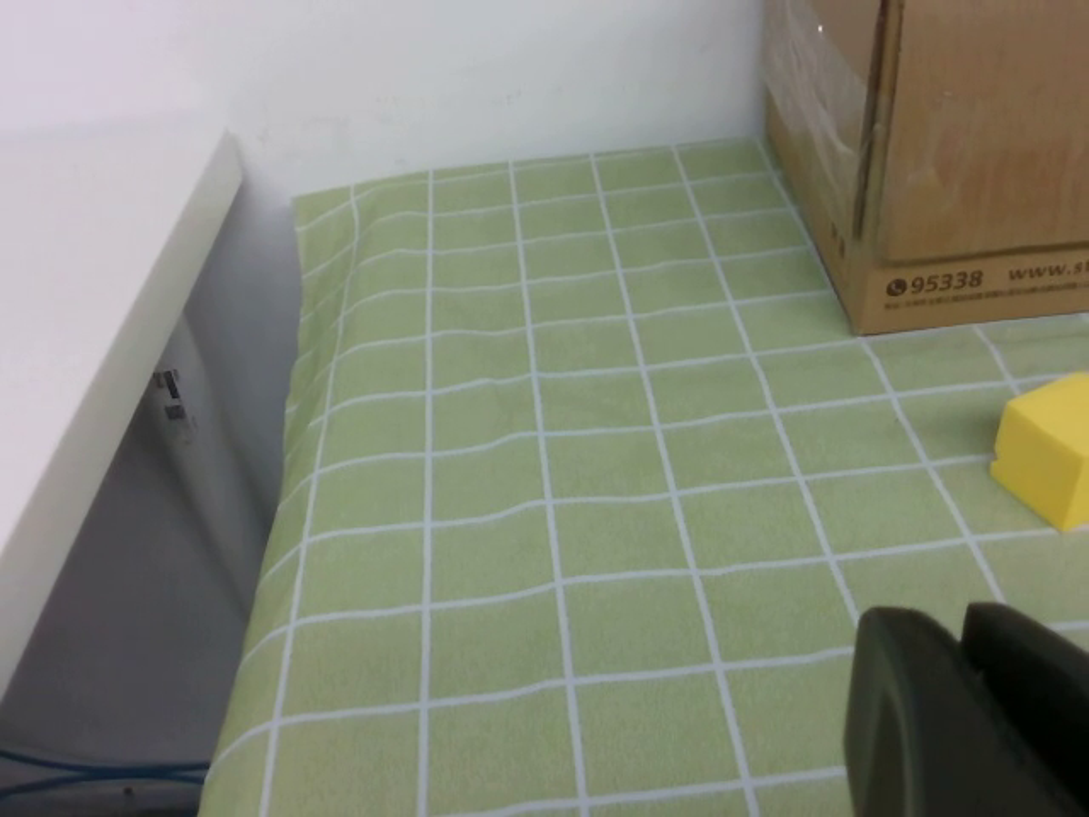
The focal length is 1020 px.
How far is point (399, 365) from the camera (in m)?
0.480
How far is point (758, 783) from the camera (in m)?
0.305
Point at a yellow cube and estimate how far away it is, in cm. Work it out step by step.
Location: (1049, 468)
Edge pixels: (1039, 387), (1039, 514)
Size in pixels = 514 - 387 = 127 px
Real size ≈ 4.6 cm
Depth = focal length * real size / size in pixels = 1020 * 4.6 / 127 = 36.9 cm
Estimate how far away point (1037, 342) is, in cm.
44.8
